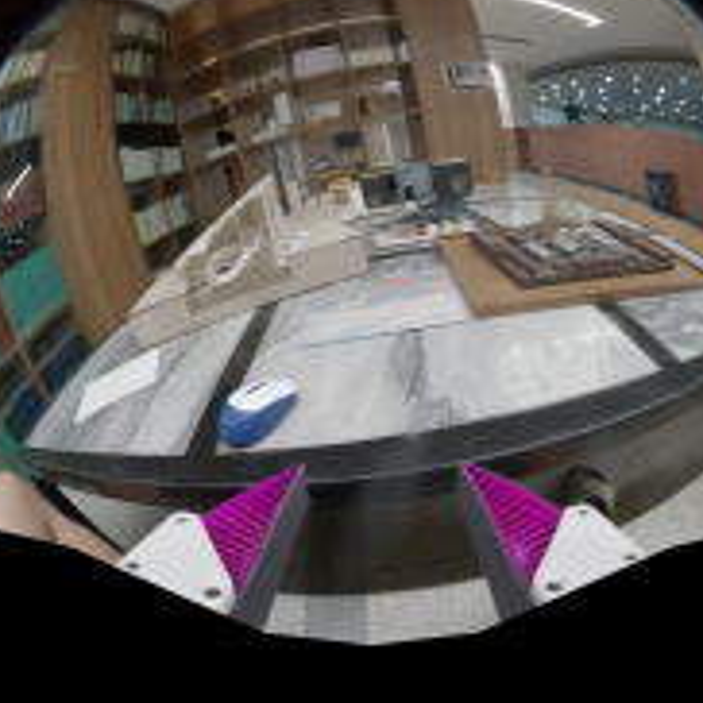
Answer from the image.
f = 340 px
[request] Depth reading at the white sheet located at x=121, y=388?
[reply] ~52.0cm
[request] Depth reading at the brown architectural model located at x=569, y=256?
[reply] ~50.1cm
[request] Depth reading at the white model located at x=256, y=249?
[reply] ~63.7cm
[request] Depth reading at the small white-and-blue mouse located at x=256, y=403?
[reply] ~36.1cm
